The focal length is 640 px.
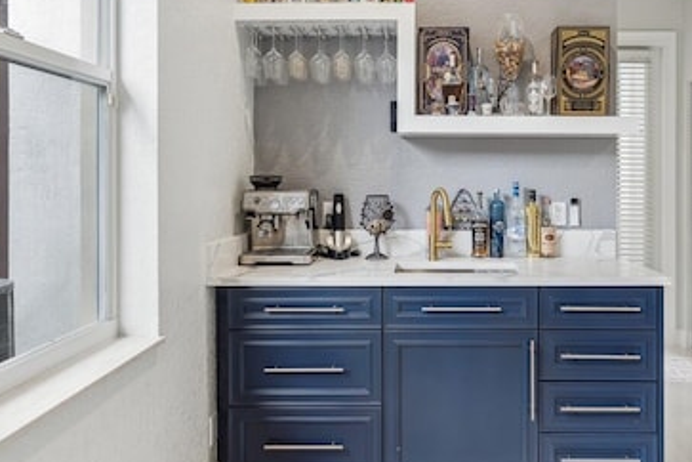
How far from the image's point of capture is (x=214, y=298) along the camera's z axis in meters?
2.60

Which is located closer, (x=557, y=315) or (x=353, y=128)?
(x=557, y=315)

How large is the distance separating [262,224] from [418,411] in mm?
1050

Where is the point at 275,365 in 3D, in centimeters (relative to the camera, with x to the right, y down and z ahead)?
(-27, 52, 261)

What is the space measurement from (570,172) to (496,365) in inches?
43.2

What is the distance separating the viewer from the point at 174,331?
87.3 inches

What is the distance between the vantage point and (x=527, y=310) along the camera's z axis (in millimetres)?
2495

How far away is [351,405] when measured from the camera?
259cm

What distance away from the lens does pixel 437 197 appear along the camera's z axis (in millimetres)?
3038

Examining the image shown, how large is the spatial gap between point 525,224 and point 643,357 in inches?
33.1

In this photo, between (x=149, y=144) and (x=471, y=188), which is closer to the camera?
(x=149, y=144)

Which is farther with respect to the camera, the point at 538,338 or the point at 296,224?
the point at 296,224

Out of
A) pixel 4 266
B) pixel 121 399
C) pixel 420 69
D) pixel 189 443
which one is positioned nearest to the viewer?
pixel 4 266

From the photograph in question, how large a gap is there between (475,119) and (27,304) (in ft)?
6.15

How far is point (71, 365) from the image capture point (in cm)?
173

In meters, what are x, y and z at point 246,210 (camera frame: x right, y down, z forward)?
(-0.43, -0.10, 2.89)

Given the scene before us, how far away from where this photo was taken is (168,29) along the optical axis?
2.07 m

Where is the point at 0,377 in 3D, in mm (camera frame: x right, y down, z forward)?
(-742, 309, 1487)

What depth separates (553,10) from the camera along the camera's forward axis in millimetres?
2964

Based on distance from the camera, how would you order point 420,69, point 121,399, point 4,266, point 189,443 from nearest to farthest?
point 4,266 → point 121,399 → point 189,443 → point 420,69

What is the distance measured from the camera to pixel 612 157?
304 cm

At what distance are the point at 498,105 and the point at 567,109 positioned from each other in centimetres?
32

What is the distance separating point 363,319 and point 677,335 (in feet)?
11.0
